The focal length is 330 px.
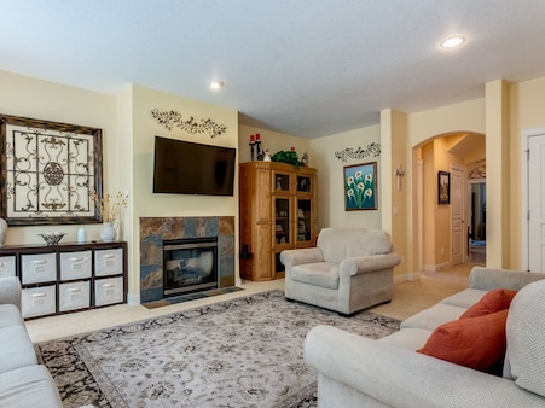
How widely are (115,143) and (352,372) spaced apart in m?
4.07

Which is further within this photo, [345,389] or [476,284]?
[476,284]

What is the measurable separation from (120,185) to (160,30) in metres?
2.12

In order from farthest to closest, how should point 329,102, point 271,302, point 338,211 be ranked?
point 338,211, point 329,102, point 271,302

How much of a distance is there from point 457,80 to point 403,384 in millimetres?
3909

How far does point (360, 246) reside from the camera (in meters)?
3.96

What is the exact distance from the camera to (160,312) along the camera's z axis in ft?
11.4

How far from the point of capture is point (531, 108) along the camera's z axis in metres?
4.06

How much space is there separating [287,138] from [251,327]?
4277mm

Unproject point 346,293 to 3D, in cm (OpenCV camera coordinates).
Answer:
(75, 93, 334)

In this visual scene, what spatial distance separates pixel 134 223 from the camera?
3.86m

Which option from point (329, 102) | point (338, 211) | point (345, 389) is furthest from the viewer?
point (338, 211)

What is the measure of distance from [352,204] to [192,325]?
13.1ft

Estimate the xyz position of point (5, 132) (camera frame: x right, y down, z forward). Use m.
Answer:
(-2.87, -0.76, 3.39)

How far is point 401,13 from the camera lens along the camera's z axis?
260cm

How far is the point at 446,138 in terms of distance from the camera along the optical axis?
6.57 metres

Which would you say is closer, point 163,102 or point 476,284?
point 476,284

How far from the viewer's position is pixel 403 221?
17.0 feet

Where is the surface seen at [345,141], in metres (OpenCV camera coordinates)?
(1.35, -1.16, 6.32)

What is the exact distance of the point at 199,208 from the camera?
449 cm

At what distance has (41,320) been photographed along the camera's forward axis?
3.17 m

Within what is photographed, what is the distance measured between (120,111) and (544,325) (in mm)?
4522

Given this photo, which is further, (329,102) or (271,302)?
(329,102)
